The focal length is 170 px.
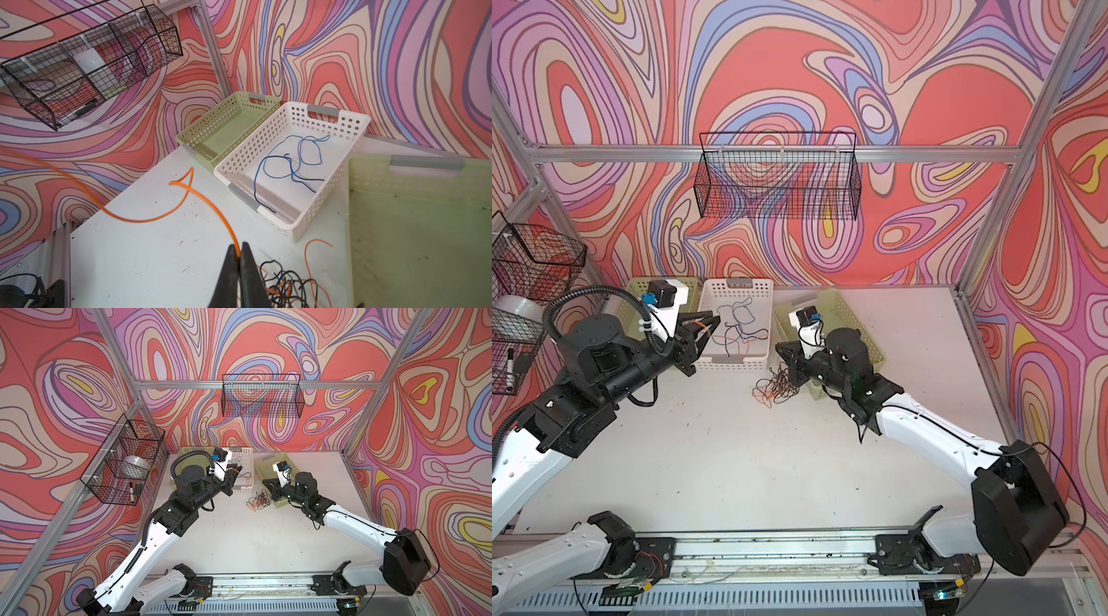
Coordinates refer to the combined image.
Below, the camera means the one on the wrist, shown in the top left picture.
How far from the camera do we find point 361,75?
1.324ft

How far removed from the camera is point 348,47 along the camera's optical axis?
392mm

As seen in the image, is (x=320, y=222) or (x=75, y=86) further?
(x=75, y=86)

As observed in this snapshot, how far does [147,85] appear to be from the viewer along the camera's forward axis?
596 mm

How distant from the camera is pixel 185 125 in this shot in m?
0.727

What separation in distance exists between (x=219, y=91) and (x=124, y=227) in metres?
0.593

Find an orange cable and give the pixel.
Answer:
[142,222]

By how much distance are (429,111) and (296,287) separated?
16.50 inches

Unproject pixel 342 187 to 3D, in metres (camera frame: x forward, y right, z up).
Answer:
(0.357, 0.220, -0.068)

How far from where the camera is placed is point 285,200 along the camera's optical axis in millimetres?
373

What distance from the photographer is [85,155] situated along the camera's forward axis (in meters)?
0.544

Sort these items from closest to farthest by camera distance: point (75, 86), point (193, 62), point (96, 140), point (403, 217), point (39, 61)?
1. point (403, 217)
2. point (39, 61)
3. point (75, 86)
4. point (96, 140)
5. point (193, 62)

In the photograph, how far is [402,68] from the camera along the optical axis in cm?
34.8

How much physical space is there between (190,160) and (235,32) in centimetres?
44.1

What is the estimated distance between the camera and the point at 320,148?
17.25 inches

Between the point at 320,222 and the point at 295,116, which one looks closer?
the point at 320,222

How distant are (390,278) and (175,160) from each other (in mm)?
583

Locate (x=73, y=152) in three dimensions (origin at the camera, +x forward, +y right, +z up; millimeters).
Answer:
(522, -492, 1)
